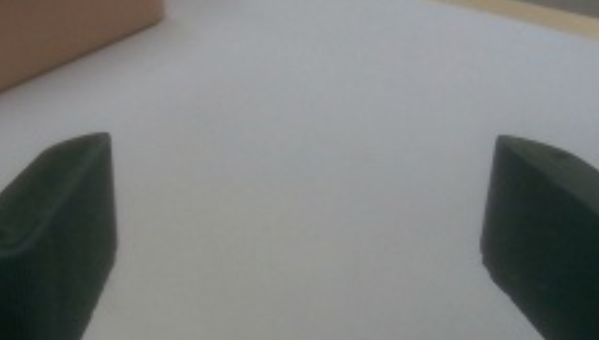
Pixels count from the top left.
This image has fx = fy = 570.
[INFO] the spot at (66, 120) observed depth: 370 mm
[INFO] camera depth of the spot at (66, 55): 423 mm
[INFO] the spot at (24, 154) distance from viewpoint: 341 mm
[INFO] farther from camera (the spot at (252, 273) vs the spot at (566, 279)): The spot at (252, 273)
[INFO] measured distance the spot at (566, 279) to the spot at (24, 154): 332 mm
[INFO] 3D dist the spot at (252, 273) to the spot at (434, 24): 314 mm
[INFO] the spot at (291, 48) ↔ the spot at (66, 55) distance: 180 mm
